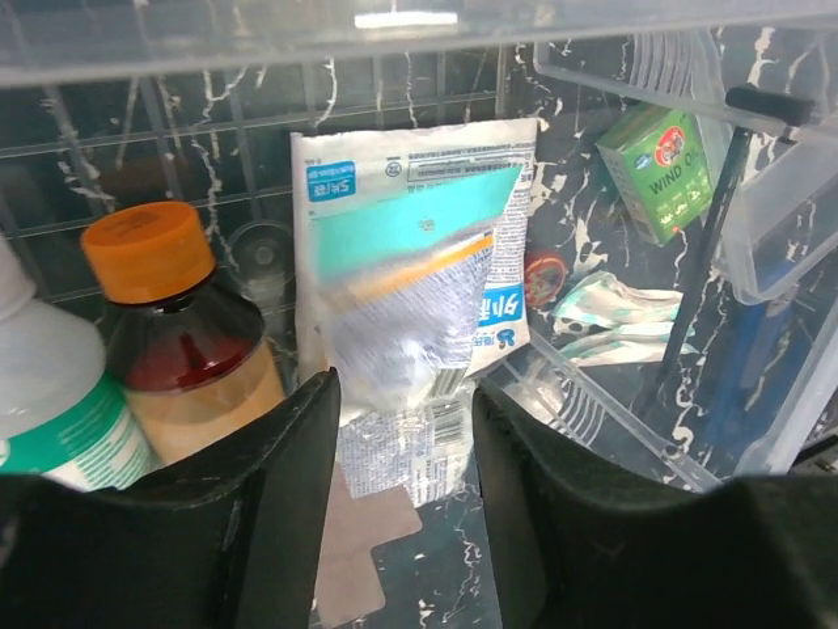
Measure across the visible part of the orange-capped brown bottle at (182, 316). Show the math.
True span ≈ 3.8 cm
Edge pixels: (108, 359), (233, 288)
Apparent span = √((233 - 108)² + (359 - 288)²) = 144 px
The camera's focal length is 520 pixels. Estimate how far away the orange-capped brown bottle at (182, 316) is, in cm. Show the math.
Depth = focal length · true span / apparent span = 520 · 3.8 / 144 = 13.7 cm
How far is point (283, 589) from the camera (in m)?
0.088
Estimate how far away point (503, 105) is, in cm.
18.1
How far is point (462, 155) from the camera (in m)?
0.164
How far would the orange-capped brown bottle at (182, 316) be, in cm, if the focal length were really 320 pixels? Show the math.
Depth = focal length · true span / apparent span = 320 · 3.8 / 144 = 8.4 cm
